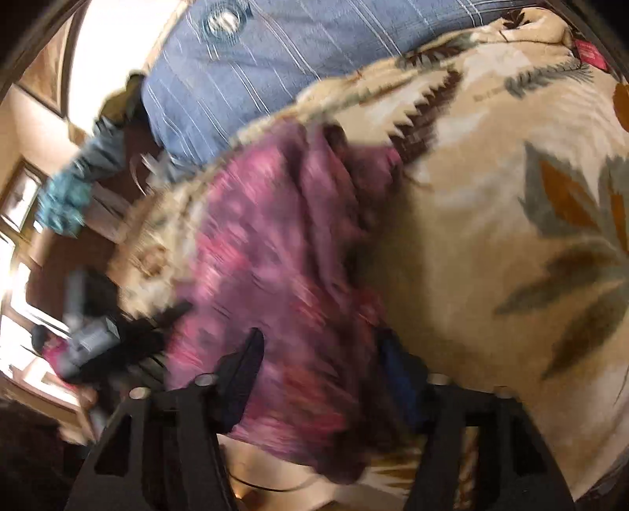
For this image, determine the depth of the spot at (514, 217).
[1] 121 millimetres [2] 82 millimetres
[2]
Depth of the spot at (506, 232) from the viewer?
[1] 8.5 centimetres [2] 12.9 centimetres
[1]
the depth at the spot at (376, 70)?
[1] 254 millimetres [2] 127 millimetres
[1]
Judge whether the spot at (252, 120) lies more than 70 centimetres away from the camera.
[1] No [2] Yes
[1]
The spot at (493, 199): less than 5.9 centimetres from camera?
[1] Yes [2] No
[2]
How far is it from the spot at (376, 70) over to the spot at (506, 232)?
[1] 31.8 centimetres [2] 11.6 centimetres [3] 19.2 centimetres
[1]
